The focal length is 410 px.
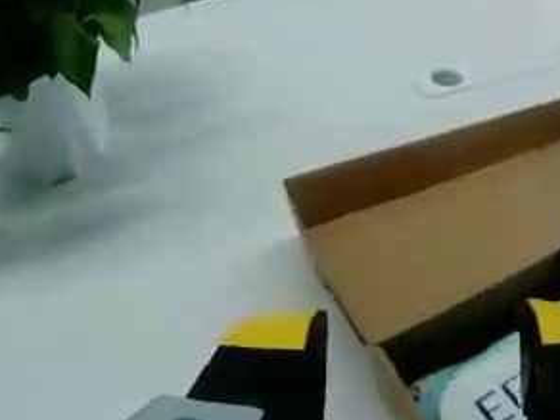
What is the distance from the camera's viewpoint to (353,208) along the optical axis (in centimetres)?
30.2

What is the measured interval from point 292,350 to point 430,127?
35.2 centimetres

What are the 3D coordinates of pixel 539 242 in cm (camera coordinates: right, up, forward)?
(12.9, -2.1, 17.6)

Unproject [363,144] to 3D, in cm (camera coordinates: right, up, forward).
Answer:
(8.1, 6.4, 38.9)

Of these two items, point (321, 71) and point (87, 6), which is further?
point (321, 71)

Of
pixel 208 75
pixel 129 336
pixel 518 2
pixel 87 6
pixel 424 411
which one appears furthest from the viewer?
pixel 518 2

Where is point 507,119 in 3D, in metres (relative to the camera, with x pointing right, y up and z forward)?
(0.193, 0.075, 0.303)

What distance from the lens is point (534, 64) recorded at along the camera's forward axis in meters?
0.442

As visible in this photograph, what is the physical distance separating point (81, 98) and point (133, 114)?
0.118m

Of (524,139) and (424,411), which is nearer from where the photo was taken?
(424,411)

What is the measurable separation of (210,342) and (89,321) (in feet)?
0.370

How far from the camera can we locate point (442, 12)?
0.608 metres

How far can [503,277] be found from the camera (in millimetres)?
164

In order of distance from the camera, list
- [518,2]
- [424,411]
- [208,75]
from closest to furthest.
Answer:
[424,411], [208,75], [518,2]

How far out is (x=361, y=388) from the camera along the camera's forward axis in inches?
9.14

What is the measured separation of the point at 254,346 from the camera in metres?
0.096

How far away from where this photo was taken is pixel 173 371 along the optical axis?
0.868 ft

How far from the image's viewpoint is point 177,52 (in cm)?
64.2

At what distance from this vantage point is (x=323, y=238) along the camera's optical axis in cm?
27.8

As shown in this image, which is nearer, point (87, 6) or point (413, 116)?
point (87, 6)

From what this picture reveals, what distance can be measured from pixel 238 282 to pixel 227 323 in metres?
0.035

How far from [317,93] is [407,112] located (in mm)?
116

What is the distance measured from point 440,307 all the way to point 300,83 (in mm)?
392
